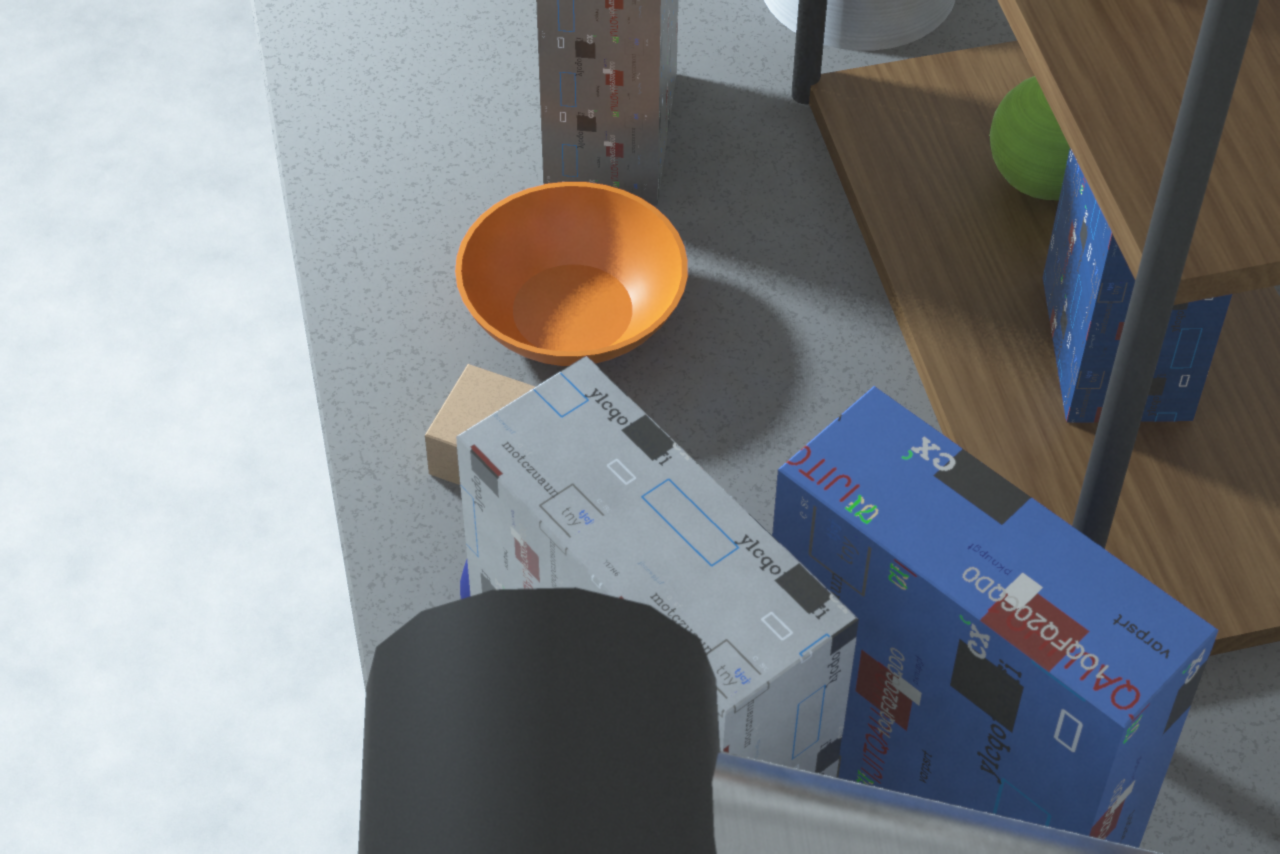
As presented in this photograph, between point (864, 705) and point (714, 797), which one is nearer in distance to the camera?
point (714, 797)

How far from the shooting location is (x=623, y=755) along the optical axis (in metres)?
0.644

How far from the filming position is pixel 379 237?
49.24 inches

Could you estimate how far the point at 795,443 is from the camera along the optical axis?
3.834 ft

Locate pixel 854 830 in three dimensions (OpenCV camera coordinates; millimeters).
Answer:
(63, 118, 692)

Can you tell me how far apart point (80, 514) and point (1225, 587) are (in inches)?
44.98

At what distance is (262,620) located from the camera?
1.911m

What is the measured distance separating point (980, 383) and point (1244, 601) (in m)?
0.170

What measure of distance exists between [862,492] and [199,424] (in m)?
1.232

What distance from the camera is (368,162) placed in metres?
1.284

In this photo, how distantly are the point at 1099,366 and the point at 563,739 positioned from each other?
55.1 centimetres

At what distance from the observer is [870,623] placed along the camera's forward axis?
91.6 centimetres

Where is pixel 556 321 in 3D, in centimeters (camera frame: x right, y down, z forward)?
(-4.3, -5.4, 121.1)

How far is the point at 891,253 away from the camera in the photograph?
1.227 meters

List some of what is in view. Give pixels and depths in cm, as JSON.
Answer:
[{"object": "box", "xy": [987, 632], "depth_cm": 85.7}]

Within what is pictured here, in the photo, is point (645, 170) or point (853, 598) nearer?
point (853, 598)

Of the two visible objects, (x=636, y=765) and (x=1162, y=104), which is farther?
(x=1162, y=104)

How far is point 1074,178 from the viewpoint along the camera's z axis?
1132 millimetres
